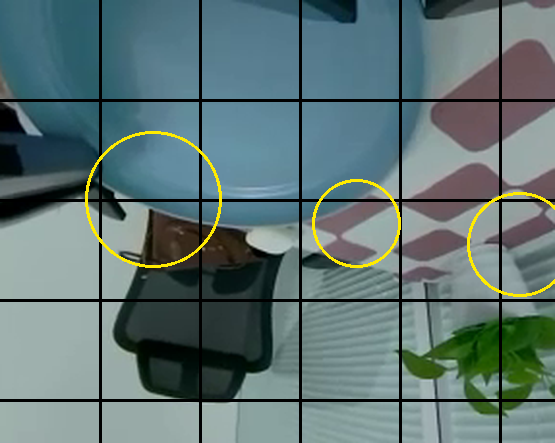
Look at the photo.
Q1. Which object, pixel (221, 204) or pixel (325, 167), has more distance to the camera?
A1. Pixel (221, 204).

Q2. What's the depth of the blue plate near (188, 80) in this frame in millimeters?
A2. Approximately 167 millimeters.

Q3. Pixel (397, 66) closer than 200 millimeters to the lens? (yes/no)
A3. Yes.

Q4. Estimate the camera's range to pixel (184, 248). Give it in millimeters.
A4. Approximately 883 millimeters.

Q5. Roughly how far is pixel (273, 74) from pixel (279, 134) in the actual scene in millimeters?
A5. Approximately 44 millimeters.

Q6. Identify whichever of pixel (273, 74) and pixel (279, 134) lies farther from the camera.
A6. Pixel (279, 134).

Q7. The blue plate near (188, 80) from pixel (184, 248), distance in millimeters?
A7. Approximately 762 millimeters.

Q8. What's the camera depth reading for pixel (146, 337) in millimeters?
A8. Approximately 966 millimeters.

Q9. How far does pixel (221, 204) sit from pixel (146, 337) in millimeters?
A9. Approximately 900 millimeters.

